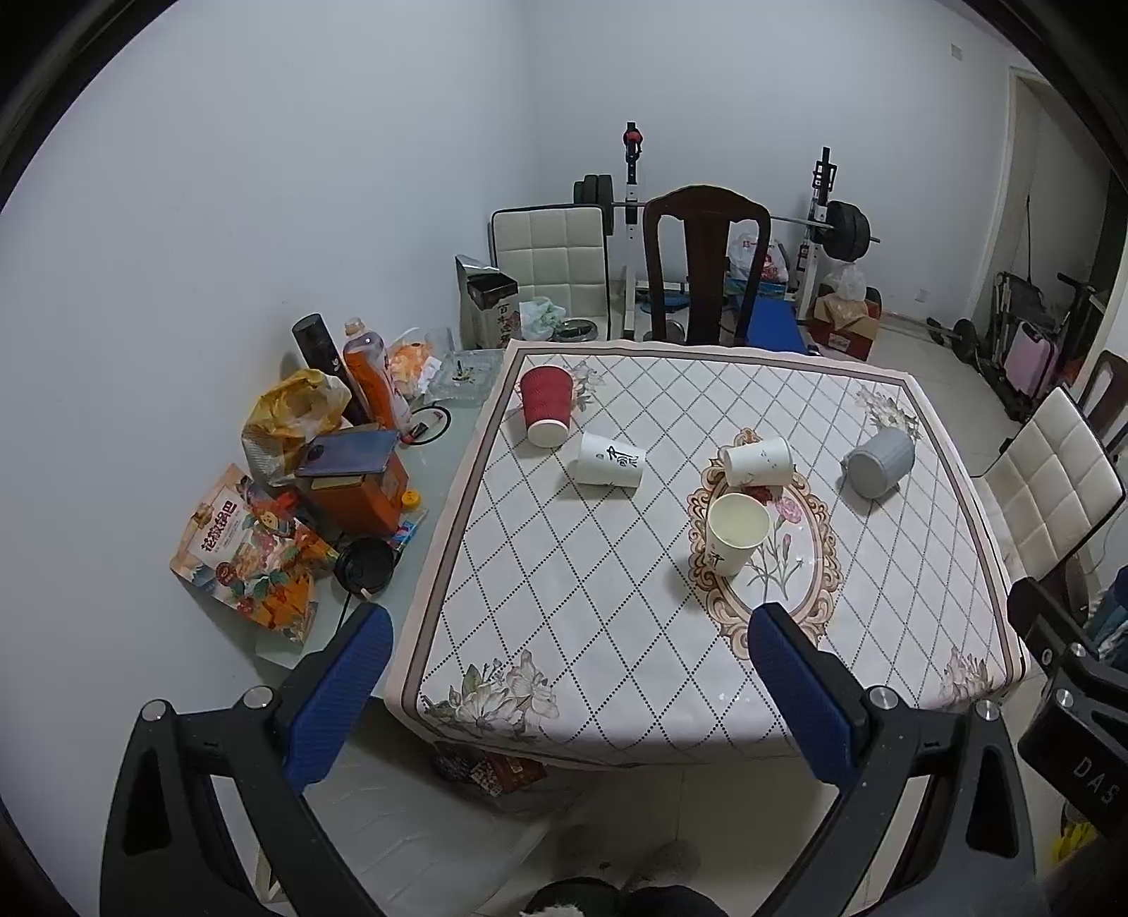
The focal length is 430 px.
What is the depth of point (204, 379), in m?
0.410
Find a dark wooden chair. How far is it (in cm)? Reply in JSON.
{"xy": [704, 267], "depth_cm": 124.1}
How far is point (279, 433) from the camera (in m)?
0.516
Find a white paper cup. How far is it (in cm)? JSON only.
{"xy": [758, 460], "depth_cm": 55.2}
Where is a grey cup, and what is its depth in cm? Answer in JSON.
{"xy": [878, 463], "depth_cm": 50.4}
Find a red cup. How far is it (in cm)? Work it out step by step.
Position in the image: (547, 406)
Edge pixels: (522, 407), (572, 407)
Size in the image = 572 - 522 = 50 px
Physical size ≈ 7.6 cm
Distance from the camera = focal length * physical size / size in the image = 430 * 7.6 / 50 = 65.4 cm
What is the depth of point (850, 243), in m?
1.580
